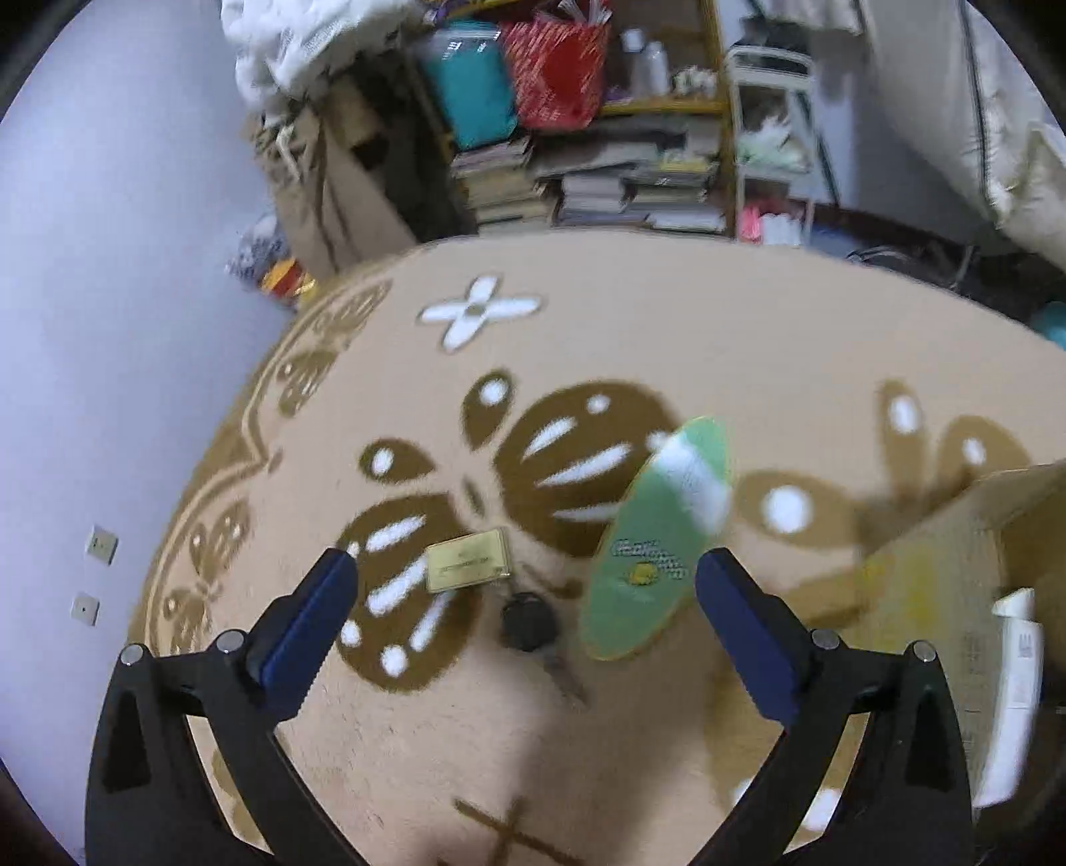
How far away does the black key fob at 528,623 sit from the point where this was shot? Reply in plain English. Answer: The distance from the camera to the black key fob at 528,623 comes out to 7.9 inches.
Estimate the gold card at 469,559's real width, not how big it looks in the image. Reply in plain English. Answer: The gold card at 469,559 measures 1.2 inches across.
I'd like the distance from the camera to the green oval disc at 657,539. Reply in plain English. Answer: The green oval disc at 657,539 is at a depth of 8.0 inches.
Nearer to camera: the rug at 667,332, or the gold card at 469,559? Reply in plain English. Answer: Of the rug at 667,332 and the gold card at 469,559, the one in front from the camera's view is the gold card.
